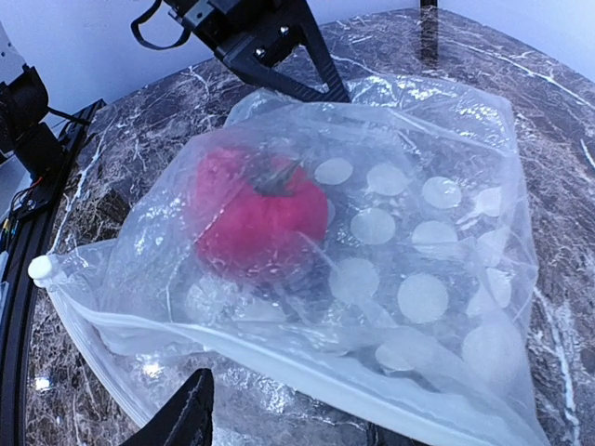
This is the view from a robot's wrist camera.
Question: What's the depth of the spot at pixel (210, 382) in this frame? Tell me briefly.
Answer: About 9.1cm.

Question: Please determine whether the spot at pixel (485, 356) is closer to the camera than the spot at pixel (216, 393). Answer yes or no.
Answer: Yes

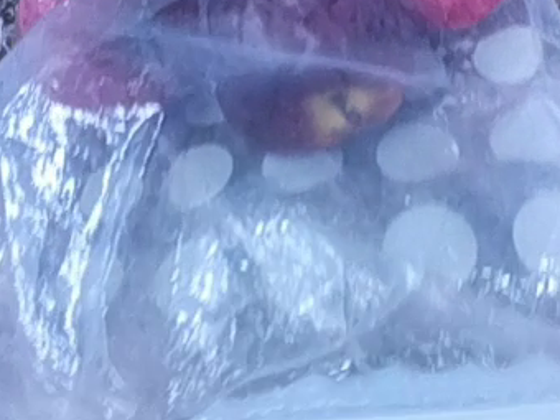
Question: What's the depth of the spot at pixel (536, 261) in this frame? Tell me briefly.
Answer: About 15.9cm.

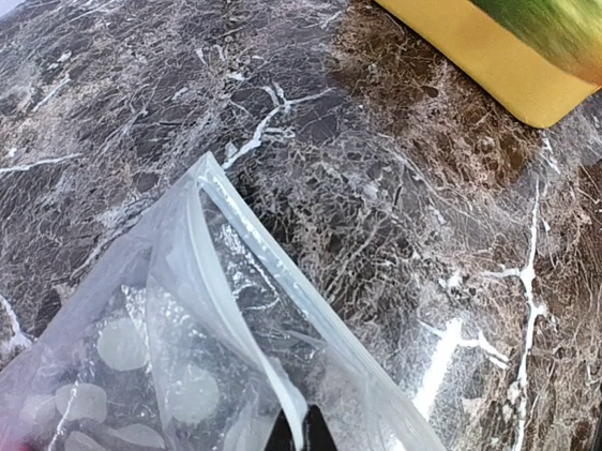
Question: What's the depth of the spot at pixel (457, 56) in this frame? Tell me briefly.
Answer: About 31.0cm.

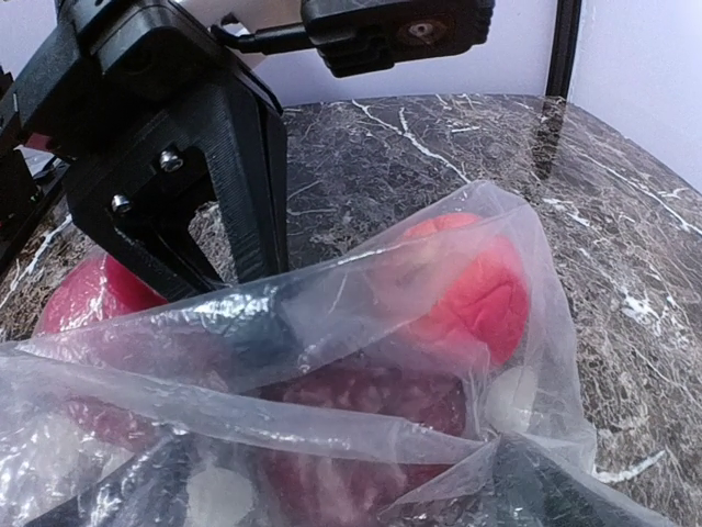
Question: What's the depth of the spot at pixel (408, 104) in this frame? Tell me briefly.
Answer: About 44.1cm.

